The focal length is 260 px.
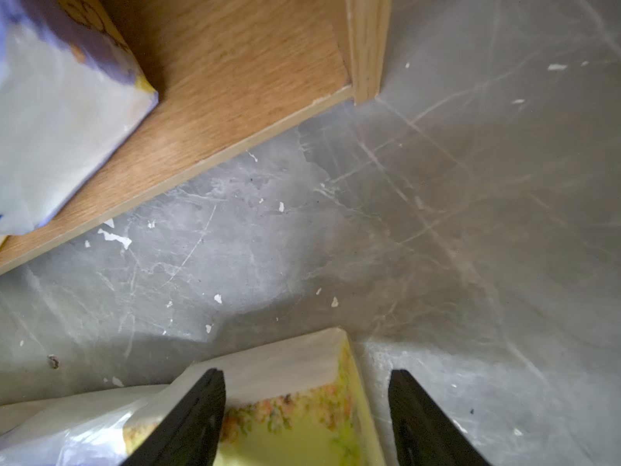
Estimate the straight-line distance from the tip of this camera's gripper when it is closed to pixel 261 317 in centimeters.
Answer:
5.3

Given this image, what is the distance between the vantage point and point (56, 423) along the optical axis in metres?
0.14

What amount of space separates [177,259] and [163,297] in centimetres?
2.4

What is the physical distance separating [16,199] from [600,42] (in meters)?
0.25

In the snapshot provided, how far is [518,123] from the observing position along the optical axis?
0.373 ft

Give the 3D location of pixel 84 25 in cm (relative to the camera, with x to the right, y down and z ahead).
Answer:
(-7.9, -6.8, 8.9)

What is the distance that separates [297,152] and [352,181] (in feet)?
0.10

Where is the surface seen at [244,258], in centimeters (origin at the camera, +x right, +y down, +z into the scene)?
(-3.5, 1.3, 14.0)

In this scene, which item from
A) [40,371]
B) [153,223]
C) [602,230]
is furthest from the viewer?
[40,371]

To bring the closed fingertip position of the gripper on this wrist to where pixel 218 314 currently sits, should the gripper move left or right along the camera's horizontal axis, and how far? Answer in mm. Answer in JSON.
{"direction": "left", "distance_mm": 49}

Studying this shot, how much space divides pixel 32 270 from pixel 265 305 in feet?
0.54

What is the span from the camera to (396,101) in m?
0.12

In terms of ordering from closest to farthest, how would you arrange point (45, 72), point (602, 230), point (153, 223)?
point (45, 72) < point (602, 230) < point (153, 223)

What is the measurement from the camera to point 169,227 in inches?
5.80

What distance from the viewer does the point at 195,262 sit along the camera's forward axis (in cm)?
14.6

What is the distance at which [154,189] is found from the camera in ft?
0.42

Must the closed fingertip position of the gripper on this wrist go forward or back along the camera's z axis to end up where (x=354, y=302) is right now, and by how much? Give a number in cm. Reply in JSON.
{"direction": "forward", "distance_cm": 3.7}

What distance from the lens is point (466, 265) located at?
12.1 centimetres

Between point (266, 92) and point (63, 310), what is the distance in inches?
7.29

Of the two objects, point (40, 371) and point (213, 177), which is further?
point (40, 371)

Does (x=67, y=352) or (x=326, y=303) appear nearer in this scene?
(x=326, y=303)

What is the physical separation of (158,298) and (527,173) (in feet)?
0.64

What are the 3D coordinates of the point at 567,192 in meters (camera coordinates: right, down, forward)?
(0.107, -0.016, 0.112)

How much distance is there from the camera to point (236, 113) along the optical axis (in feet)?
0.37

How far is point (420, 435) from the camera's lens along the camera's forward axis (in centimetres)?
6.9

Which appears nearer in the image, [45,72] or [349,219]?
[45,72]

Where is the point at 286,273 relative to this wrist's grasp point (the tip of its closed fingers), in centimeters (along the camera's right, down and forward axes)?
(-1.0, -3.1, 4.2)
